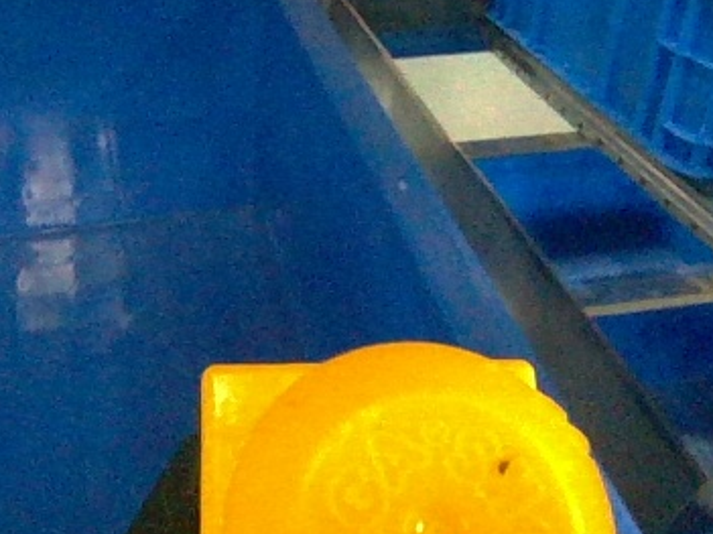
1. How far away does the big blue bin near (1, 287) sit from the point where this was shot?
19.1 inches
2. How far off is pixel (254, 277) from whoever took this picture?
19.6 inches
3. Which is more close to camera, pixel (23, 372) or pixel (334, 47)?
pixel (334, 47)
